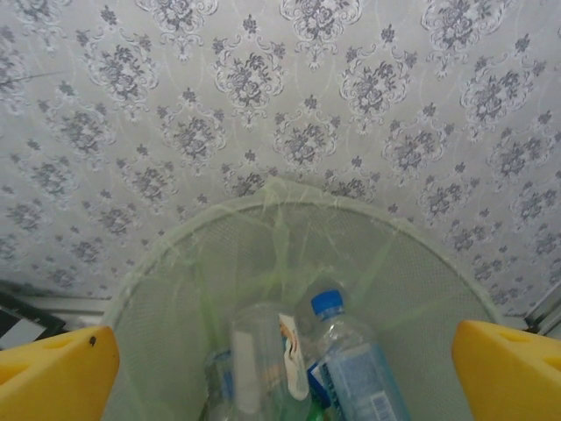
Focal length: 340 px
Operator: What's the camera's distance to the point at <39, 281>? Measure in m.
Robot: 0.526 m from the camera.
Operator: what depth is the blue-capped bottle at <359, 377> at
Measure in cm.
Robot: It's 30.7 cm away.
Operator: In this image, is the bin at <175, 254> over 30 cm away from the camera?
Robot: no
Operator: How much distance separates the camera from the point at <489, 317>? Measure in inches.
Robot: Its depth is about 9.1 in.
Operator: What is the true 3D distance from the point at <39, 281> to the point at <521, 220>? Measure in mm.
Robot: About 694 mm, straight-line.
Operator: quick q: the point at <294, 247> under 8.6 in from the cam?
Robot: no
